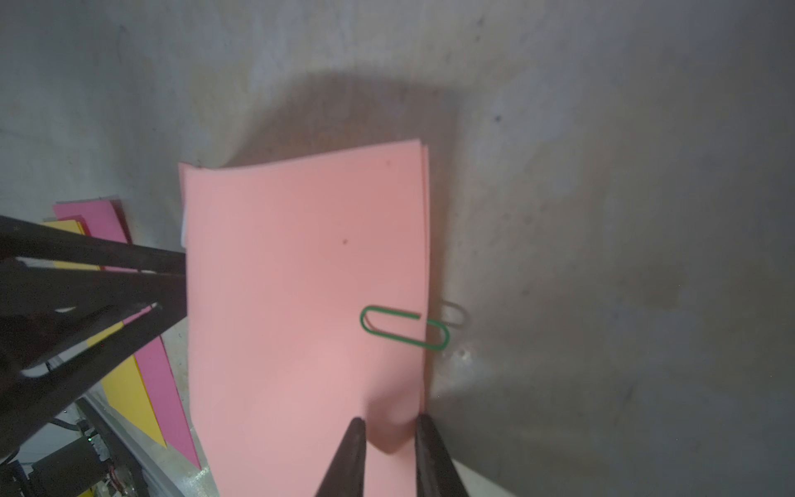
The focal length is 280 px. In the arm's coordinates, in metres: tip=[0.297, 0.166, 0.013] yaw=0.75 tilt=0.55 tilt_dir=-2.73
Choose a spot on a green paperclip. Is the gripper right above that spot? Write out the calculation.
Green paperclip: pixel (404, 328)
Spot straight below the gripper: (394, 423)
Error right in the picture ≈ 0.004 m
Error up in the picture ≈ 0.036 m
Picture right, in the arm's axes = (cos(yaw), sin(yaw)) = (cos(0.75), sin(0.75)) = (0.732, 0.682)
Picture up, in the arm's axes = (-sin(yaw), cos(yaw)) = (-0.682, 0.732)
Move = error right × picture right + error up × picture up = 0.004 × (0.732, 0.682) + 0.036 × (-0.682, 0.732) = (-0.022, 0.029) m
New position = tip + move = (0.297, 0.166) + (-0.022, 0.029) = (0.275, 0.195) m
Length of the move = √((-0.022)² + 0.029²) = 0.036 m
Lined up (within 0.02 m)? 0.036 ≥ 0.02, so no
